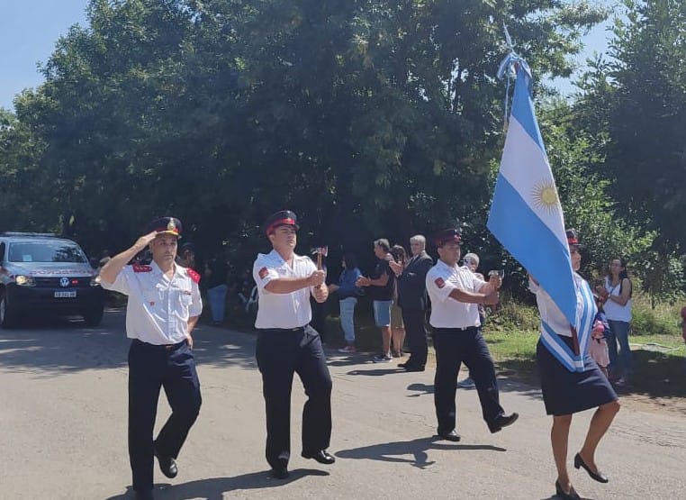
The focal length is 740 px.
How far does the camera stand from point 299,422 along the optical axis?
291 inches

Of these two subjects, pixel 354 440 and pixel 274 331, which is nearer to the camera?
pixel 274 331

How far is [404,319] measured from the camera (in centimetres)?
1112

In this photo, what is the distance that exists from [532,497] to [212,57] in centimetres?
1365

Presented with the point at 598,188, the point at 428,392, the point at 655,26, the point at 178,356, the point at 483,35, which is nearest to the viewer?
the point at 178,356

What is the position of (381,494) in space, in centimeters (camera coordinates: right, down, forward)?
(27, 173, 525)

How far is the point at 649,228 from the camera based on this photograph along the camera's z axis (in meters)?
11.5

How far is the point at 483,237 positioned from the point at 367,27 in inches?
275

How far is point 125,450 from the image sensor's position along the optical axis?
6340 millimetres

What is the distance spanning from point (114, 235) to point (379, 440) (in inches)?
940

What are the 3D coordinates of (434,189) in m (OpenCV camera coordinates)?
(1.90, -1.25, 15.42)

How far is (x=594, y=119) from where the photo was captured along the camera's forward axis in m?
11.5

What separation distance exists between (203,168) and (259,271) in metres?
12.8

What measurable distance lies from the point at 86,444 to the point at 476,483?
3422 mm

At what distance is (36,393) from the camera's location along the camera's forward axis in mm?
8844

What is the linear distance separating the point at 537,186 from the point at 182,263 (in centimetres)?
911

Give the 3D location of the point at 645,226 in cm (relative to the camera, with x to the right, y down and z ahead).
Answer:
(476, -37, 1166)

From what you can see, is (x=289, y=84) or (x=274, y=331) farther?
(x=289, y=84)

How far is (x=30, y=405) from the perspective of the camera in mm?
8141

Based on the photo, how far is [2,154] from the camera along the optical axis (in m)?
39.2

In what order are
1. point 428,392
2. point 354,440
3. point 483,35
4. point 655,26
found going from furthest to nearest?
1. point 483,35
2. point 655,26
3. point 428,392
4. point 354,440

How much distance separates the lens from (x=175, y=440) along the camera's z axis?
17.7 feet

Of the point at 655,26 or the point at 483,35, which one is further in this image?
the point at 483,35
